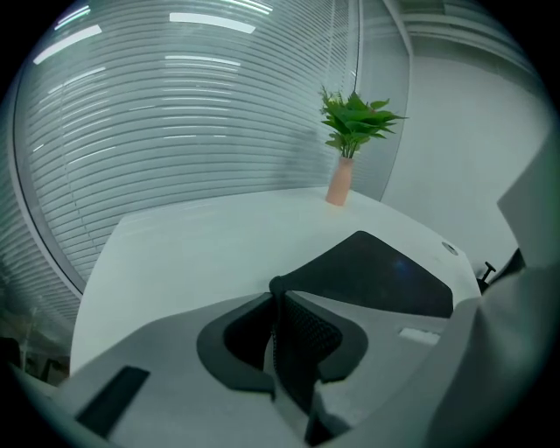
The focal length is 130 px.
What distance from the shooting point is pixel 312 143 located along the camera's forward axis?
0.423 metres

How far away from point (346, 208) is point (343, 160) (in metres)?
0.134

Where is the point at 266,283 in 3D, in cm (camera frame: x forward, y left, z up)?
(13.6, 1.6, -6.6)

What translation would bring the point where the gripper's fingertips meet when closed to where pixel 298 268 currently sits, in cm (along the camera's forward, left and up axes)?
(4.4, -1.3, 0.0)

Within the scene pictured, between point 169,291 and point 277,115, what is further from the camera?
point 277,115

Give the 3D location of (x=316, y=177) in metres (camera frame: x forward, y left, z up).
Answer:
(0.511, -0.143, 0.190)

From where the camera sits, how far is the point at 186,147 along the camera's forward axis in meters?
0.233

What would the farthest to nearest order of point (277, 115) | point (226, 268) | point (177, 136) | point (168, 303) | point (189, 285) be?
point (277, 115) → point (177, 136) → point (226, 268) → point (189, 285) → point (168, 303)

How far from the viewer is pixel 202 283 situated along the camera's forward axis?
0.123m

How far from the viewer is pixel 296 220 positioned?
0.259 m

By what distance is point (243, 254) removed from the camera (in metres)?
0.169

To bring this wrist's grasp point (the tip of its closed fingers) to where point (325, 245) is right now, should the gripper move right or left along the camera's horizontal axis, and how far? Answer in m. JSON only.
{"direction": "right", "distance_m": 0.064}

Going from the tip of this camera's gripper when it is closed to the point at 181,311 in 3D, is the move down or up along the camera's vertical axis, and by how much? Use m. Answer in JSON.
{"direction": "down", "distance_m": 0.029}

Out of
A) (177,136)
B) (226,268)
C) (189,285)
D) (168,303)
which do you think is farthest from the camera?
(177,136)

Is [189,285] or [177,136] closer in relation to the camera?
[189,285]

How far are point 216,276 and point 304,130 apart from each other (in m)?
0.471

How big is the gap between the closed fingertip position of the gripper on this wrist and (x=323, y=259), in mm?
67

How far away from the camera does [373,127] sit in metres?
0.193

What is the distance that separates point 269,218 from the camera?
0.256 m

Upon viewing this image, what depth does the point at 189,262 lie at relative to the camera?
0.469ft

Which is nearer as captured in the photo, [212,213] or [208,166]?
[212,213]

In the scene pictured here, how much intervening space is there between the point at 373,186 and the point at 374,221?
3.082 feet

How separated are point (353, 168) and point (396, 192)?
1124 mm

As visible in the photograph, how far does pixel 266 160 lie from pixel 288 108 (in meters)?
0.174

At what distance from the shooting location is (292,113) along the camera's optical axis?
0.328 m

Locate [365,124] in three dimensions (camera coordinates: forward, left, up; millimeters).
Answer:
(188, -157, 186)
